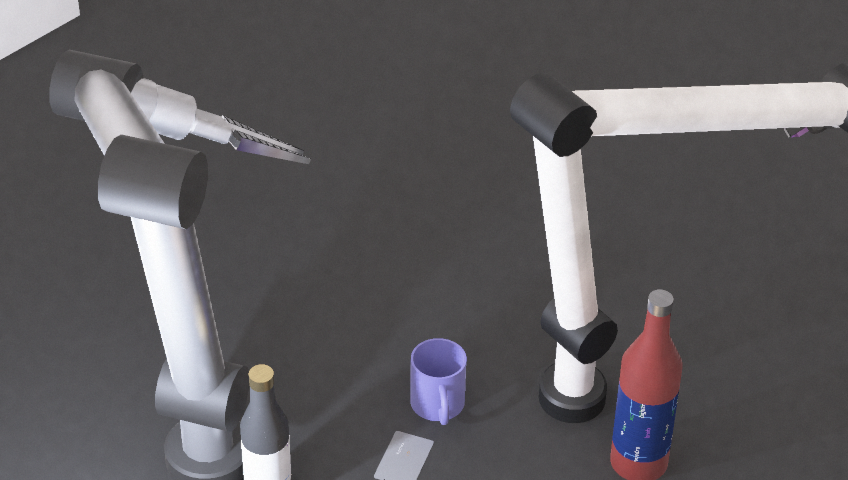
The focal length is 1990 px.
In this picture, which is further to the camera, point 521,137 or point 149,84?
point 521,137

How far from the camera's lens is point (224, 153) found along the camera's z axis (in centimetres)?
304.3

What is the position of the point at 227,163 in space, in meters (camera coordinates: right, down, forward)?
(-0.299, -0.116, 3.027)

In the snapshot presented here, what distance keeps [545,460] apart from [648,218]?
0.501 meters

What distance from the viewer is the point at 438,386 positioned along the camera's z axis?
102.64 inches

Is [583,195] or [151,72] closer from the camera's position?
[583,195]

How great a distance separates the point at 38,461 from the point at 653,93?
94.1 cm

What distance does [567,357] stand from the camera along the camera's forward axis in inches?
102.17

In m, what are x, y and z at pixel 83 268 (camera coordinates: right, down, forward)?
(-0.489, 0.041, 2.857)

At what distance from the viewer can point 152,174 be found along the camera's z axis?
212.6 centimetres

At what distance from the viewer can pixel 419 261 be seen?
2.876 m

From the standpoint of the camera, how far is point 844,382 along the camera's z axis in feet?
8.906

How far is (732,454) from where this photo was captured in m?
2.619

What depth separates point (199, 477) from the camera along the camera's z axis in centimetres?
253.7

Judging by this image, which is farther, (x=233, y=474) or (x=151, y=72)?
(x=151, y=72)

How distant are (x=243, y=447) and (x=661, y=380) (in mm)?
525

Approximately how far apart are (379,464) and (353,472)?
0.036 meters
